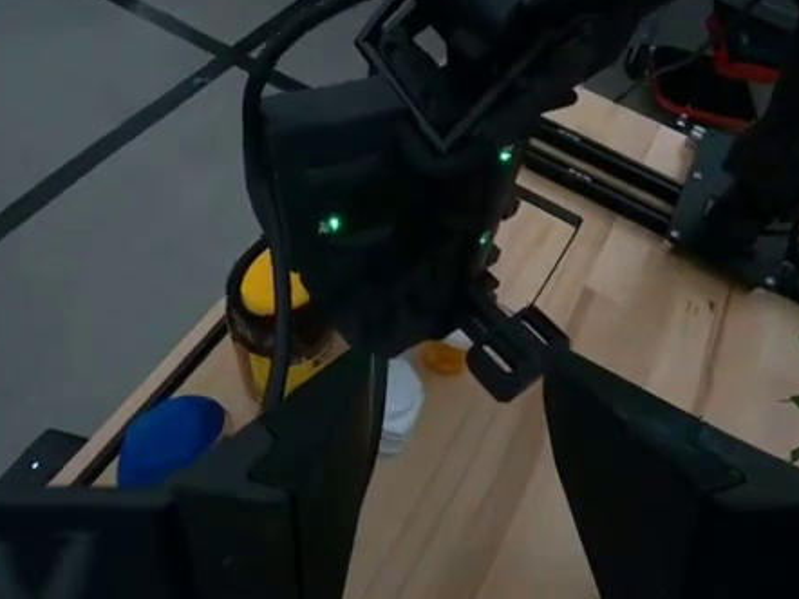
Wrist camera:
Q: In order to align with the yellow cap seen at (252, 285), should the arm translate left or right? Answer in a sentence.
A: Pretty sure it's left.
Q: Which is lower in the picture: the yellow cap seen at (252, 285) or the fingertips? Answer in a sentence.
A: In the picture, the fingertips appear lower than the yellow cap seen at (252, 285).
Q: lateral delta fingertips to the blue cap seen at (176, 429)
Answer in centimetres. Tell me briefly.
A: Looks like 14.8 centimetres to the left.
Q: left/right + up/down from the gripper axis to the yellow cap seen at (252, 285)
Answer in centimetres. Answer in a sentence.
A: Go 10.8 centimetres to the left and 6.8 centimetres down.
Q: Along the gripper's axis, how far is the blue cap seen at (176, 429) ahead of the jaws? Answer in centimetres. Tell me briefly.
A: Roughly 18.9 centimetres ahead of the tips.
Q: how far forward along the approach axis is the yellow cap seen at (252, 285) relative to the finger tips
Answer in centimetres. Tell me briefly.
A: Approx. 23.1 centimetres.
